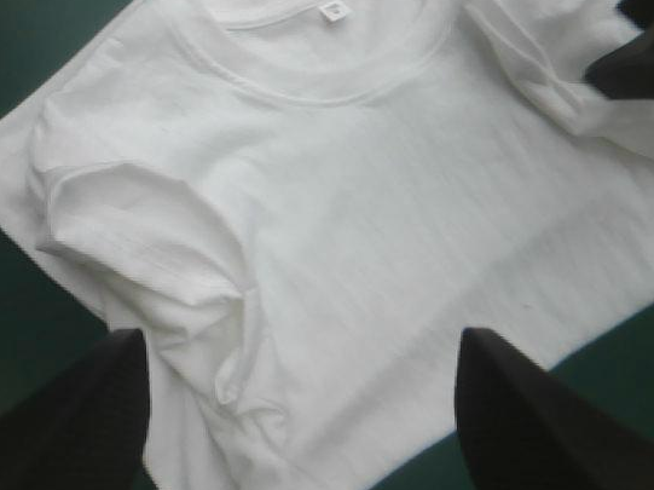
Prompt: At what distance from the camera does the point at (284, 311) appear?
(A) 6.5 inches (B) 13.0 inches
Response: B

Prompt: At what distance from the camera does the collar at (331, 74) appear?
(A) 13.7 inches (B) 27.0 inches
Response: A

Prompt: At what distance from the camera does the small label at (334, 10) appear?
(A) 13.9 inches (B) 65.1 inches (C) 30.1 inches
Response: A

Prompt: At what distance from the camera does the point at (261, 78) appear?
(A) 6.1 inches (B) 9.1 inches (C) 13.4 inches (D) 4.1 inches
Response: C

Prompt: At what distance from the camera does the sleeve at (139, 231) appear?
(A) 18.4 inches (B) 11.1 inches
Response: B

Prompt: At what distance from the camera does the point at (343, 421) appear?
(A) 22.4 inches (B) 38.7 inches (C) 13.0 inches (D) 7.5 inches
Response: C

